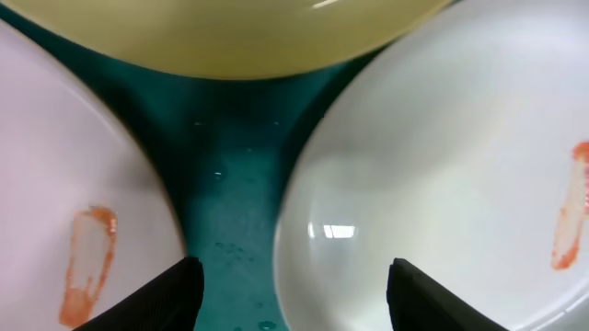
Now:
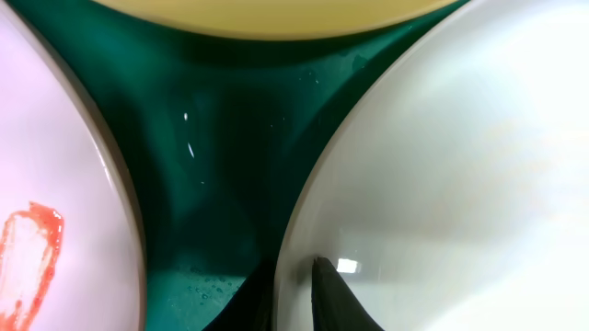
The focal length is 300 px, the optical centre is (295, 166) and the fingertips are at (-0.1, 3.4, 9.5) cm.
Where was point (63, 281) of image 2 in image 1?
[120, 260]
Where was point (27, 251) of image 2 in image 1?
[90, 241]
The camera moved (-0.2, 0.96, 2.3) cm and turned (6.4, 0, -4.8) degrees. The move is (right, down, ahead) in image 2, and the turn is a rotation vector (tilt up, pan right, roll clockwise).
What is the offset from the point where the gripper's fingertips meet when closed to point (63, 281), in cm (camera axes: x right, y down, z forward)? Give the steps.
Match in image 1: (120, 260)
Lens distortion: small
With the camera's turn undone = (120, 260) rotated by (-6.4, 0, 4.8) degrees = (104, 282)
Disparity in x = 104 − 63 = 41 px
Pixels from centre = 104 − 295 = -191 px
Depth = (focal length × move right − pixels from centre × move ahead) / disparity = (300 × (-0.2) − (-191) × 2.3) / 41 = (-60 − (-439.3)) / 41 = 379.3 / 41 = 9.3 cm
Right of the camera ≈ -7.3 cm
Down from the camera ≈ 3.6 cm
Offset = (right, down, depth) − fingertips = (-7.3, 3.6, 9.3) − (-0.1, 3.4, 9.5) = (-7.2, 0.2, -0.2) cm
If I closed now, would that point be between the fingertips? no
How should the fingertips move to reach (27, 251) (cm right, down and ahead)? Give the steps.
Match in image 1: (90, 241)
Lens distortion: small
With the camera's turn undone = (90, 241) rotated by (-6.4, 0, 4.8) degrees = (76, 259)
Disparity in x = 76 − 27 = 49 px
Pixels from centre = 76 − 295 = -219 px
Depth = (focal length × move right − pixels from centre × move ahead) / disparity = (300 × (-0.2) − (-219) × 2.3) / 49 = (-60 − (-503.7)) / 49 = 443.7 / 49 = 9.1 cm
Right of the camera = (x − centre x) × depth / focal length = (27 − 295) × 9.1 / 300 = -8.1 cm
Down from the camera = (y − centre y) × depth / focal length = (251 − 166) × 9.1 / 300 = 2.6 cm
Offset = (right, down, depth) − fingertips = (-8.1, 2.6, 9.1) − (-0.1, 3.4, 9.5) = (-8.0, -0.8, -0.4) cm
If I closed now, would that point be between the fingertips? no
